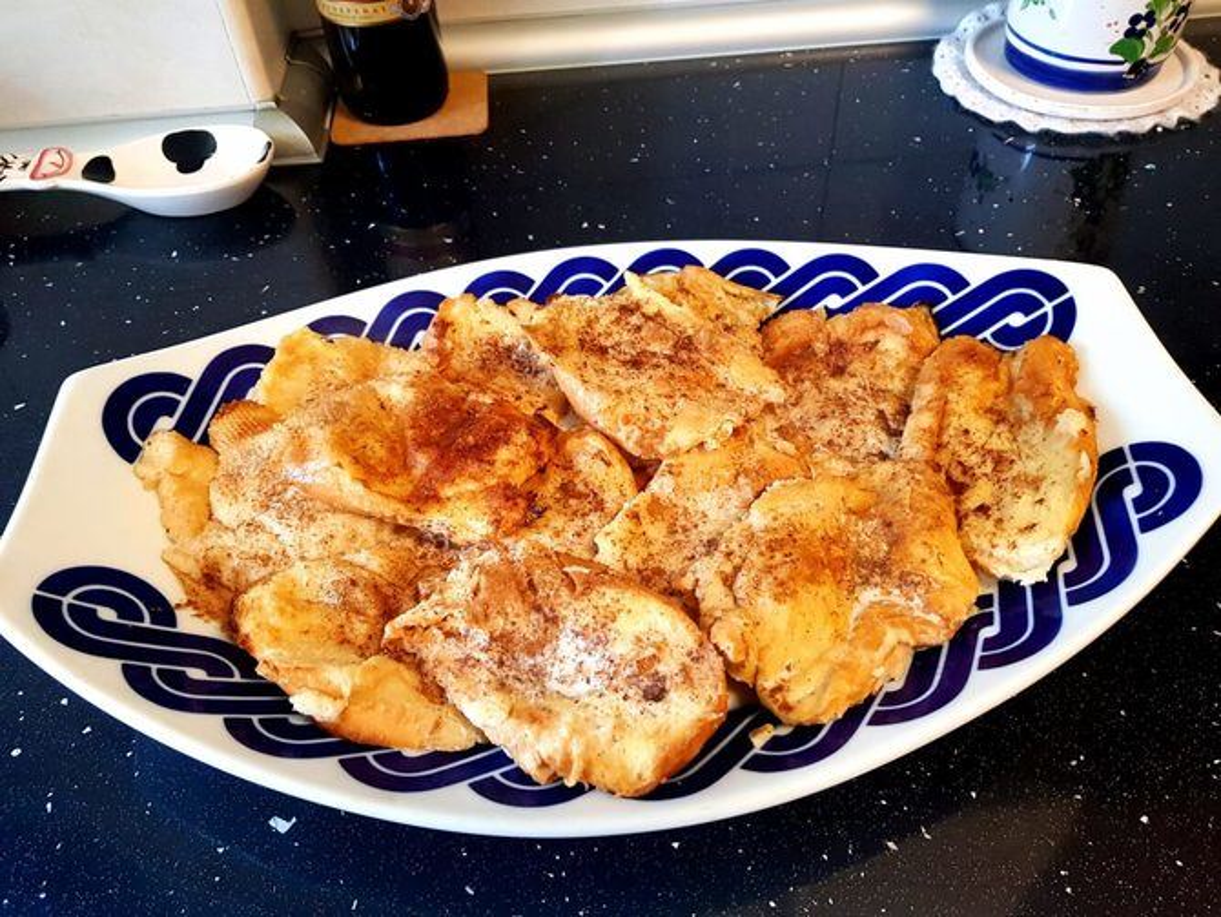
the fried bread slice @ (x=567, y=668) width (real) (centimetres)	6.5
